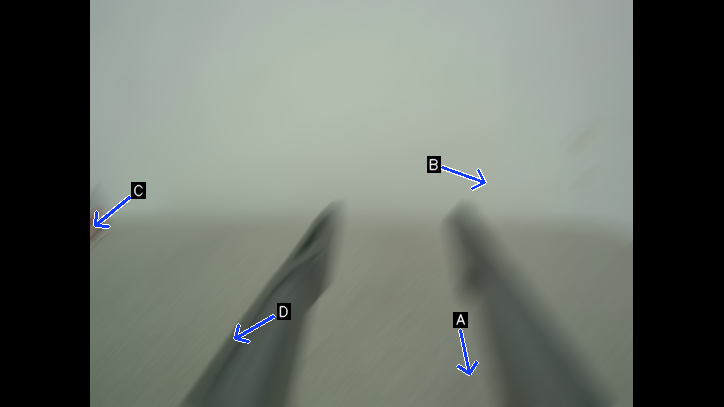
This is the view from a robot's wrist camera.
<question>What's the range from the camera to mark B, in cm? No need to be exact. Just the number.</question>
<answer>63</answer>
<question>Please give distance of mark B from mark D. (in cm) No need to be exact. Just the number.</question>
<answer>65</answer>
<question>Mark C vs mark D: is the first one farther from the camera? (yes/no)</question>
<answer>Yes.</answer>
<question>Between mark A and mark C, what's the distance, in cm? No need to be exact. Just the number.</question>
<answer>70</answer>
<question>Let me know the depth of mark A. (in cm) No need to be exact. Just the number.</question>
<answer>22</answer>
